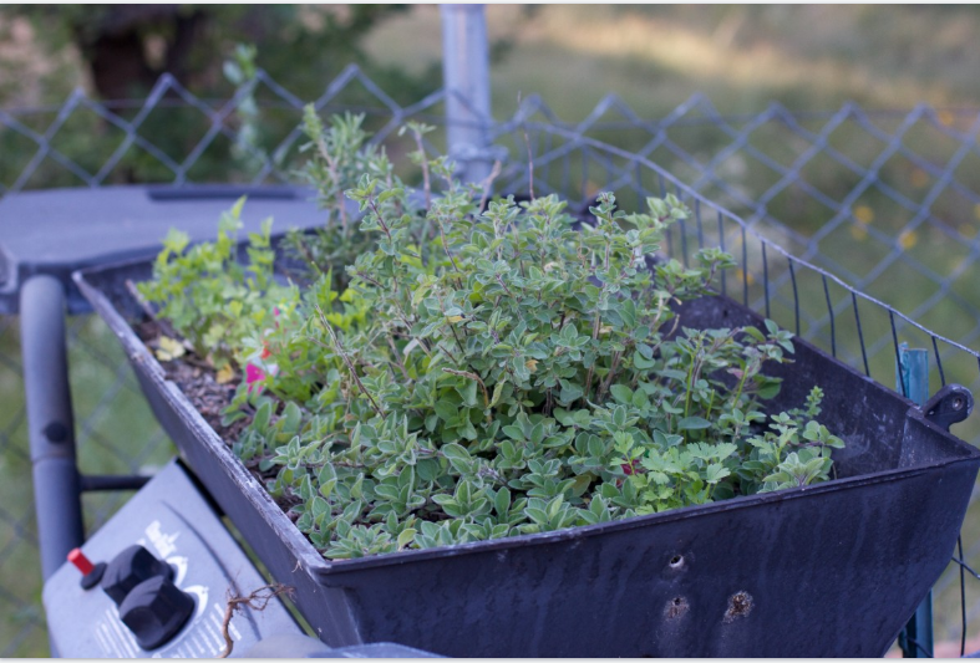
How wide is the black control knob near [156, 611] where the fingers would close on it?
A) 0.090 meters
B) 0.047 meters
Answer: B)
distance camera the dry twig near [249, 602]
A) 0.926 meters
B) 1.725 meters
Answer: A)
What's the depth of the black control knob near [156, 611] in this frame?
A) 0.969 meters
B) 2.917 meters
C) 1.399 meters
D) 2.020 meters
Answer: A)
